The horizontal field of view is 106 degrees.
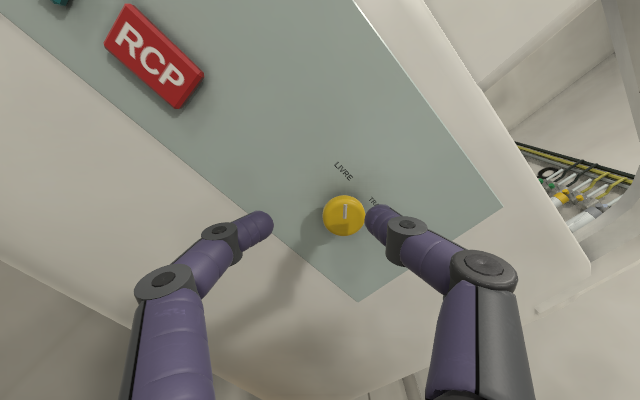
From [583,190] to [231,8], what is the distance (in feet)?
7.004

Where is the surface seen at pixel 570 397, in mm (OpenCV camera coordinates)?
(1040, 820, 1010)

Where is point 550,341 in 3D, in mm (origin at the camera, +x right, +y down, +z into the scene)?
(1105, 679, 1167)

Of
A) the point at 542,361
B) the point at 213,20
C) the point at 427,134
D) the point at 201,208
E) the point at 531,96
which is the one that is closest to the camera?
the point at 213,20

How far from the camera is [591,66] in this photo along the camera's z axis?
2.147 metres

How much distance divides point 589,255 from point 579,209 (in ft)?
5.943

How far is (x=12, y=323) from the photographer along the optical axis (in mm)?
521

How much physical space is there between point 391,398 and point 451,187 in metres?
1.603

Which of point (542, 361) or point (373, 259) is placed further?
point (542, 361)

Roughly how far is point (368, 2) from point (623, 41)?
179 mm

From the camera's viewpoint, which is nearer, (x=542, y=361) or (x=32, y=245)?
(x=32, y=245)

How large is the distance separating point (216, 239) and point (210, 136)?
91 mm

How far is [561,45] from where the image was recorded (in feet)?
6.832

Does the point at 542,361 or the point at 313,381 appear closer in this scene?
the point at 313,381

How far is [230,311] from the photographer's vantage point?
0.242 m

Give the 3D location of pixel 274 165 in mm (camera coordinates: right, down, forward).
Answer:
(-33, -25, 177)

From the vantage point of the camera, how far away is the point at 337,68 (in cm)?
15.0

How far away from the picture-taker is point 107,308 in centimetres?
24.2

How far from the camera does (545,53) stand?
2108 millimetres

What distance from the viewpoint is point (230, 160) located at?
0.175m

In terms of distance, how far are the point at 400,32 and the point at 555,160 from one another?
2.327 m

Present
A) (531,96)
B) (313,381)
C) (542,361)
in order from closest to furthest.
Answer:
(313,381), (542,361), (531,96)

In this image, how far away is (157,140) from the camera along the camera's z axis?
17.1cm
